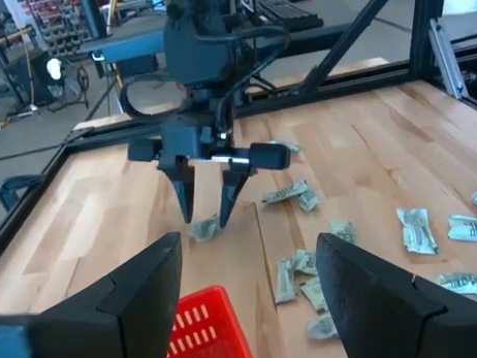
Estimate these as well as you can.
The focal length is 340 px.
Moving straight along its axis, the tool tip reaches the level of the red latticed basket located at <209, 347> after 12.4 centimetres.
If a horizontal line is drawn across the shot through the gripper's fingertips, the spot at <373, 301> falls below it.
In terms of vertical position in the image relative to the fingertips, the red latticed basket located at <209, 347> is further down.
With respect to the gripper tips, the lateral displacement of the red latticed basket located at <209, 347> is 2.0 centimetres to the left.
